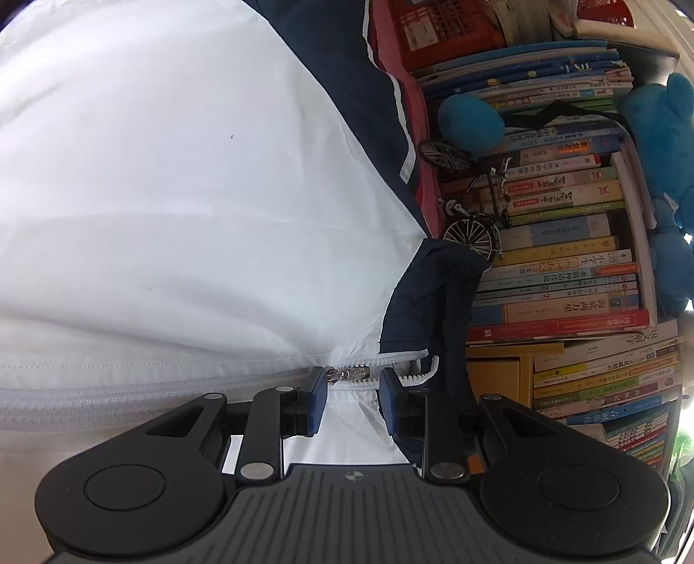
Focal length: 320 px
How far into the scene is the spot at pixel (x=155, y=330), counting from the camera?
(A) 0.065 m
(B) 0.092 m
B
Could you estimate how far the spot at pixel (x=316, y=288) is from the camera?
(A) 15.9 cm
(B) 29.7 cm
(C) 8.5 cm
A
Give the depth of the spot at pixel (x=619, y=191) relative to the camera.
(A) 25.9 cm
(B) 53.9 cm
A
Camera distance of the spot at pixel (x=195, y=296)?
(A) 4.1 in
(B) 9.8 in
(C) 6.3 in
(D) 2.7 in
A
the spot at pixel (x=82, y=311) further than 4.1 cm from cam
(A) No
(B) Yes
B
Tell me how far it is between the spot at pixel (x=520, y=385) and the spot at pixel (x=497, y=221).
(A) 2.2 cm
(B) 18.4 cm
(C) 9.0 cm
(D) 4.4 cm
B
